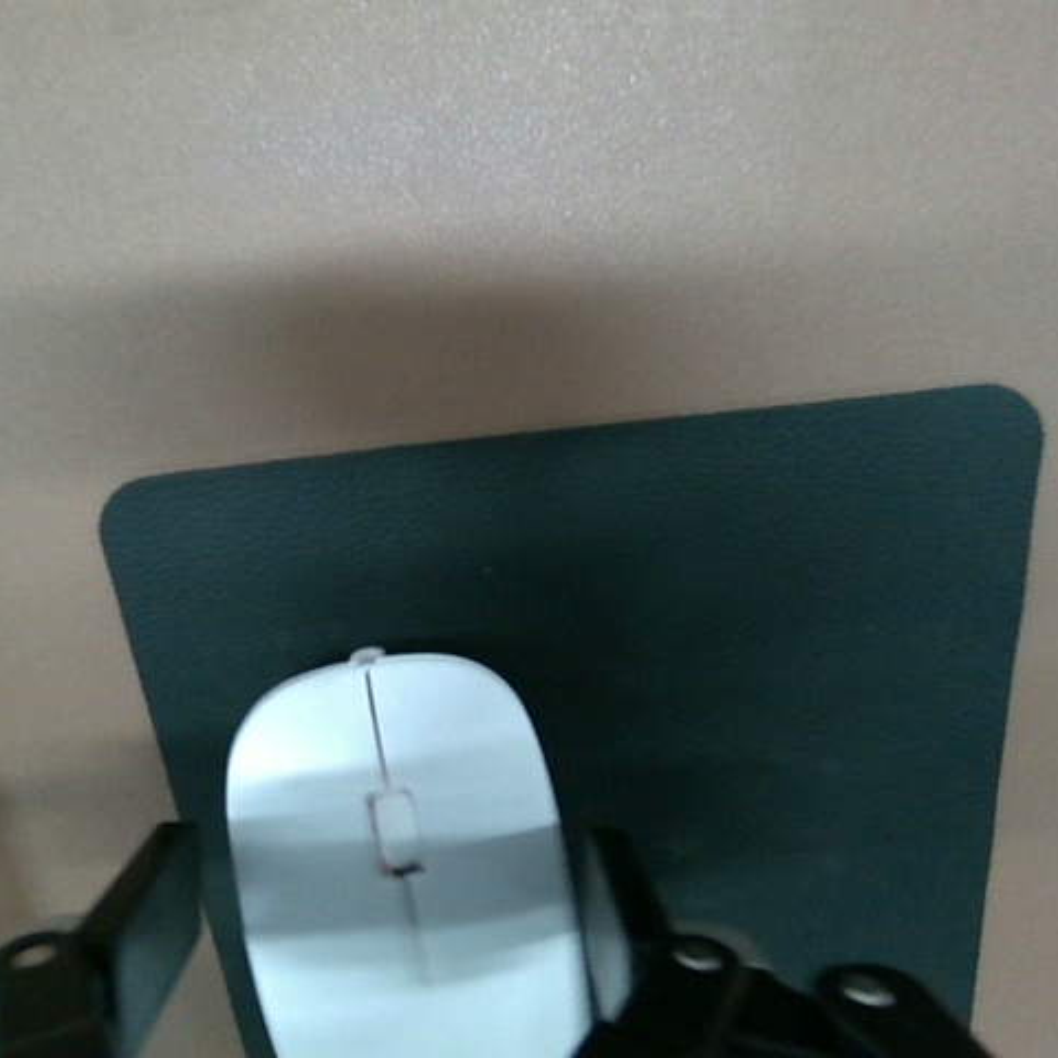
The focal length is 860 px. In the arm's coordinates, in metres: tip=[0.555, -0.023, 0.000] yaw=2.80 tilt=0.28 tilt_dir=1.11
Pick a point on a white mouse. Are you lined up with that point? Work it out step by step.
White mouse: pixel (393, 884)
Going straight down, the gripper lands at: (391, 861)
Offset right in the picture ≈ 0.002 m
Offset up in the picture ≈ 0.008 m (measured parallel to the ground, though from here the point appears below the landing spot)
Picture right, in the arm's axes = (cos(yaw), sin(yaw)) = (cos(2.80), sin(2.80)) = (-0.942, 0.335)
Picture up, in the arm's axes = (-sin(yaw), cos(yaw)) = (-0.335, -0.942)
Move = offset right × picture right + offset up × picture up = 0.002 × (-0.942, 0.335) + 0.008 × (-0.335, -0.942) = (-0.005, -0.007) m
Target = tip + move = (0.555, -0.023) + (-0.005, -0.007) = (0.550, -0.030) m
Distance to move = √((-0.005)² + (-0.007)²) = 0.009 m
Lined up (within 0.02 m)? 0.009 < 0.02, so yes
